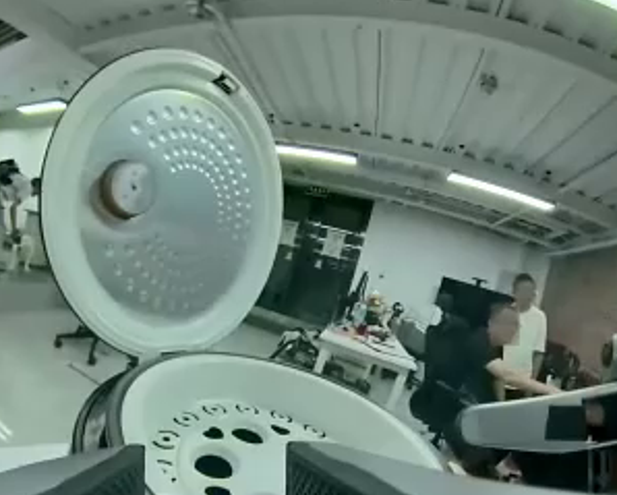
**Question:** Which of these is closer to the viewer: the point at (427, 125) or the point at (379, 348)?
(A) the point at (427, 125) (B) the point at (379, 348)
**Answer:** (B) the point at (379, 348)

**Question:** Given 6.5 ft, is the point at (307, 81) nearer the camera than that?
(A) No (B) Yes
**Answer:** (A) No

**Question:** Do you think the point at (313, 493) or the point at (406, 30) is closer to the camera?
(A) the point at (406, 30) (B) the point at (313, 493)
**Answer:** (B) the point at (313, 493)

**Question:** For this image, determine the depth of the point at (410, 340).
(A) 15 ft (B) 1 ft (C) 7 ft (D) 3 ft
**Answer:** (A) 15 ft

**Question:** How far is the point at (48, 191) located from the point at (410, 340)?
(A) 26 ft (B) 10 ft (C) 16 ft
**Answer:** (C) 16 ft

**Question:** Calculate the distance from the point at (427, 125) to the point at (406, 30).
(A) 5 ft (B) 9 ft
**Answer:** (A) 5 ft

